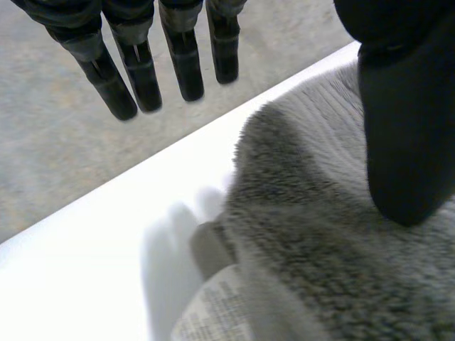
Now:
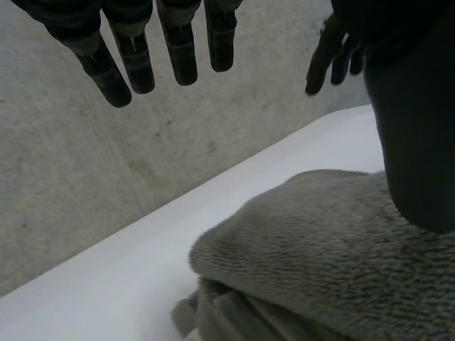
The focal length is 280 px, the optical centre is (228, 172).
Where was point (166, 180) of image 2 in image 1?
[278, 54]
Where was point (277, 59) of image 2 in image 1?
out of view
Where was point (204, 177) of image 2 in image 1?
[318, 55]
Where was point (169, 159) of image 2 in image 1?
[282, 28]
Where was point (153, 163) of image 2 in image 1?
[265, 32]
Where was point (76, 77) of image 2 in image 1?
out of view
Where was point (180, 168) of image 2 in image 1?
[293, 41]
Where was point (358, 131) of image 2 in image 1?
out of view
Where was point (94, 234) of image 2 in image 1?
[206, 112]
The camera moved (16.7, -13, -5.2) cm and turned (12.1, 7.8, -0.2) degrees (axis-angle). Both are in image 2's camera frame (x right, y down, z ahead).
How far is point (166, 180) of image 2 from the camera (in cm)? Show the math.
In image 1: (278, 54)
Lens distortion: small
With the camera's turn undone = (278, 54) rotated by (-12.1, -7.8, 0.2) degrees = (238, 120)
Shift in x = 238 − 166 = 72 px
Pixels from centre = 238 − 228 = 10 px
Depth = (focal length × move right − pixels from centre × move ahead) ÷ shift = (280 × 16.7 − 10 × (-5.2)) ÷ 72 = (4676 − (-52)) ÷ 72 = 4728 ÷ 72 = 65.7 cm
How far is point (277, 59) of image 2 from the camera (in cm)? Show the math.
In image 1: out of view, so can't triangulate
Depth ≈ 80.6 cm
